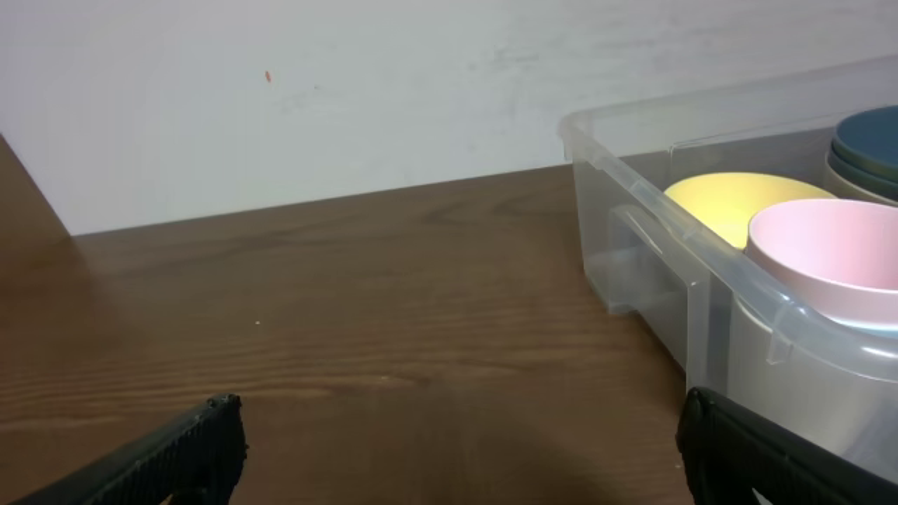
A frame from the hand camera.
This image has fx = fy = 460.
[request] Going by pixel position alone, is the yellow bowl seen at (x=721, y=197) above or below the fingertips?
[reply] above
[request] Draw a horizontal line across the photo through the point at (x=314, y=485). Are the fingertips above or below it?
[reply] above
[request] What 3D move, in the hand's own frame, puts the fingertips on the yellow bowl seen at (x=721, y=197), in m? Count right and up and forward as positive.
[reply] (+0.211, -0.043, +0.266)
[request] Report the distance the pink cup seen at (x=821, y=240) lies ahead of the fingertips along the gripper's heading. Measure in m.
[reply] 0.116
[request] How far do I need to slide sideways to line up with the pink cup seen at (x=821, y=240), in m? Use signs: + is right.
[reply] +0.168
